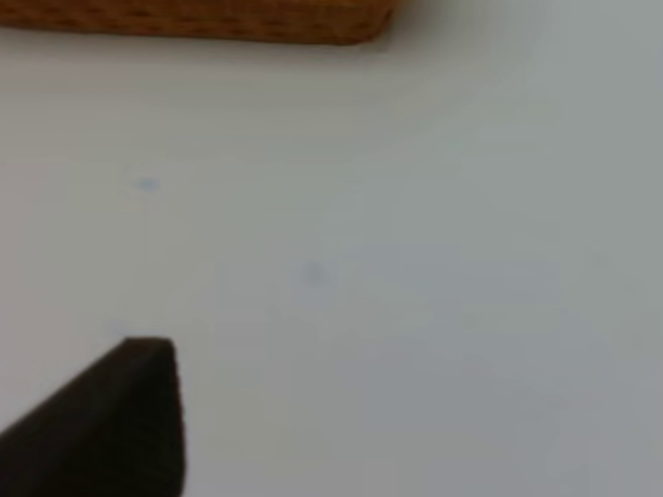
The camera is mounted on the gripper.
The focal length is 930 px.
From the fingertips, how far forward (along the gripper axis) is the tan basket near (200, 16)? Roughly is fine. 16 inches.
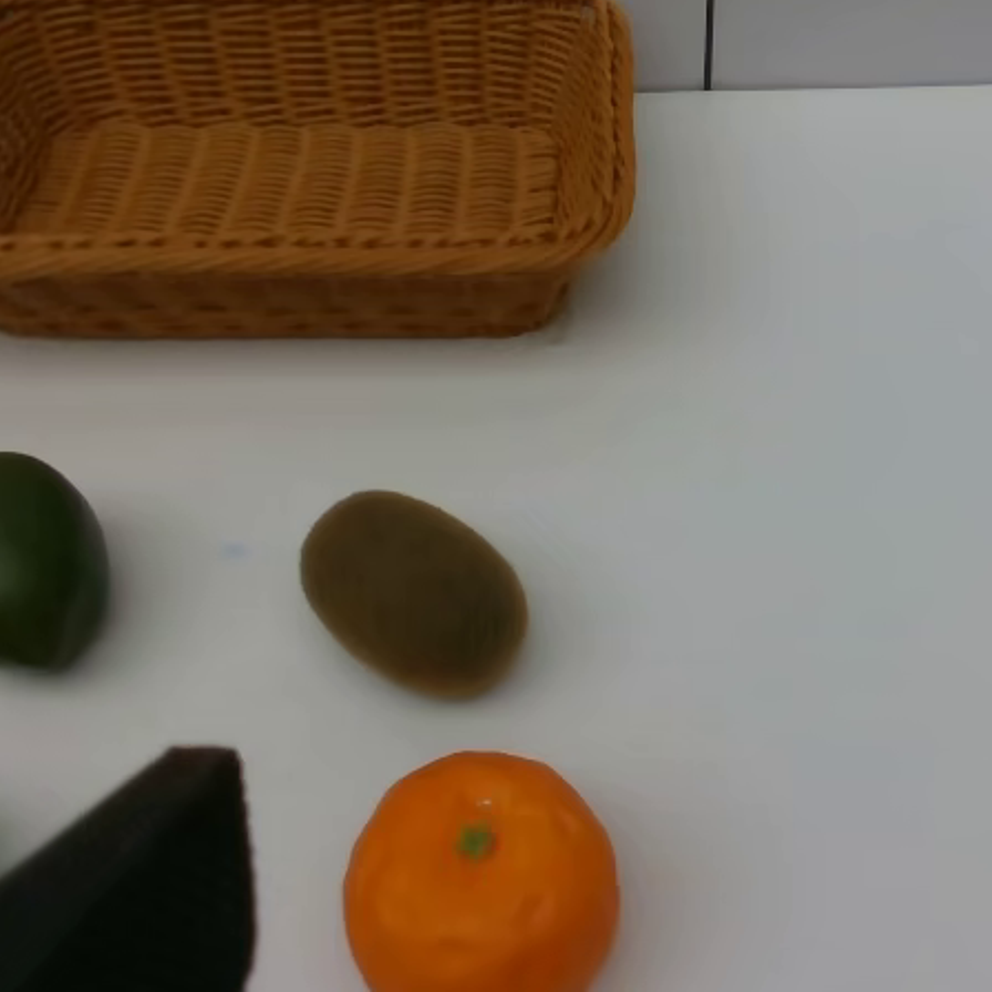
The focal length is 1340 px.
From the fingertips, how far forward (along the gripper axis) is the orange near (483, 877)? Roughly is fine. 7 inches.
